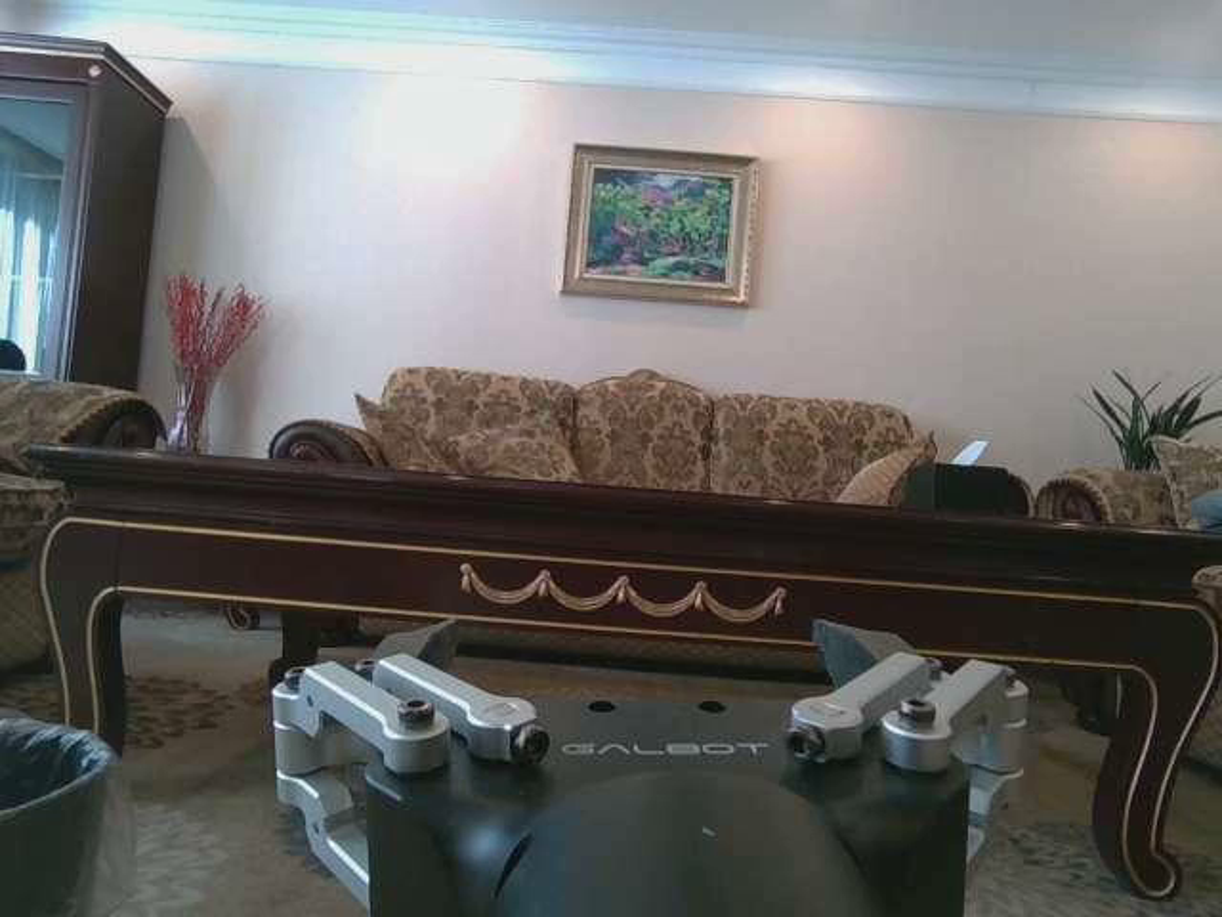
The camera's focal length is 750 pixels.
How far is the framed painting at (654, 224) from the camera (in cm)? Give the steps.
Actual span ≈ 79.6 cm
Edges: (569, 218), (754, 232)
Span in pixels = √((754 − 569)² + (232 − 218)²) = 186 px
Depth = focal length × actual span ÷ span in pixels = 750 × 79.6 ÷ 186 = 321.0 cm
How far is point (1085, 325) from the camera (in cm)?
317.1
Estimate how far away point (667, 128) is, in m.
3.250
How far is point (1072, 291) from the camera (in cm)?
318.0
